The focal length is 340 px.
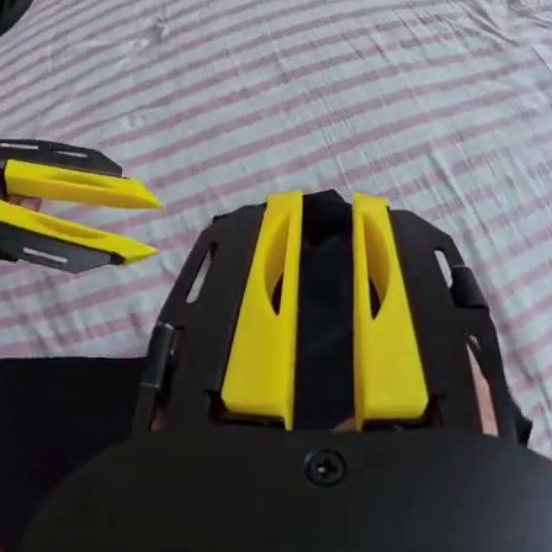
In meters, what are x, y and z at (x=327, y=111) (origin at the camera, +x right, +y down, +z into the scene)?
(0.060, -0.201, 0.387)

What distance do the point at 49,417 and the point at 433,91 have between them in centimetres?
66.6

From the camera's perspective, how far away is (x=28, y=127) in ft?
1.478

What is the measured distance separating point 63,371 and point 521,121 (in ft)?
2.271

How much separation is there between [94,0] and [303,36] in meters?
0.413

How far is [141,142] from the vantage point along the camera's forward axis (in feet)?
1.381

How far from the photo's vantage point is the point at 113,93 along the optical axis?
431 mm

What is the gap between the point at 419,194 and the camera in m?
0.367

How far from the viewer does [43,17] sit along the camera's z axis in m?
0.463

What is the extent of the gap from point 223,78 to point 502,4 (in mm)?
468

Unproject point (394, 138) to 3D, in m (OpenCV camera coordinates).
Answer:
(0.143, -0.163, 0.374)

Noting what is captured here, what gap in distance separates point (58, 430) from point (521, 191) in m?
0.671

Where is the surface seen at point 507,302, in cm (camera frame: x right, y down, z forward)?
(26.6, 4.2, 34.8)

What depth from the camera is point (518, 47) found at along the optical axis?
0.348 metres

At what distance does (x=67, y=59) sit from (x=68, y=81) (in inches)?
2.02

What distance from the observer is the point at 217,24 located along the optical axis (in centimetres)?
41.3

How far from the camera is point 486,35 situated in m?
0.357

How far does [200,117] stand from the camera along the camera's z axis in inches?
16.16
